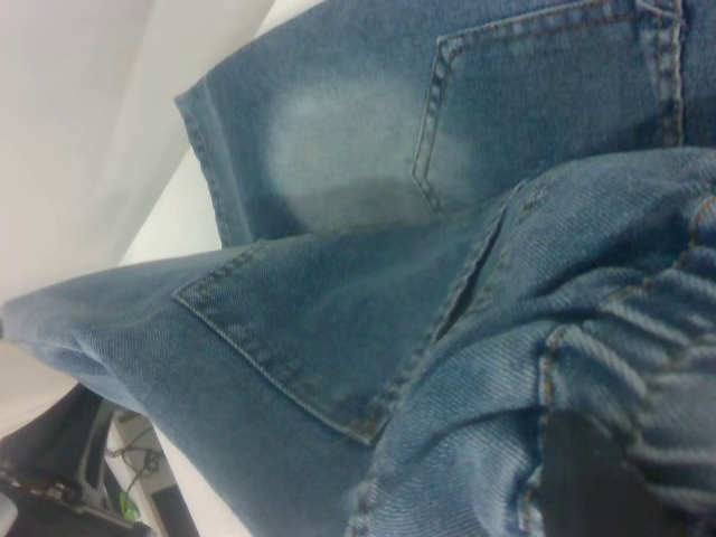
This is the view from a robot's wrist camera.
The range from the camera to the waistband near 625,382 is 115 mm.
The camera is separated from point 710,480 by 105 mm.
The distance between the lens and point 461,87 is 271 mm.
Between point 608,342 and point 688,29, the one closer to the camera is point 608,342.
